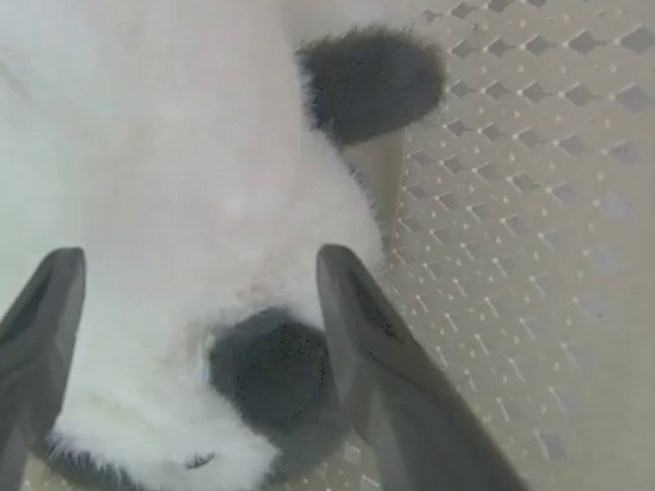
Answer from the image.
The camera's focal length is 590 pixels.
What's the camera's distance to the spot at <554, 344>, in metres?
Along the camera's viewing axis, the spot at <554, 344> is 0.175 m out.
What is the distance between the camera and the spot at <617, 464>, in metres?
In this image, the depth of the spot at <617, 464> is roughly 0.152 m.
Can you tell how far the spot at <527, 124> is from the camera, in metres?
The distance from the camera to the spot at <527, 124> is 0.186 m.
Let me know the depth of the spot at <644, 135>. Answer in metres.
The distance from the camera to the spot at <644, 135> is 0.151 m.
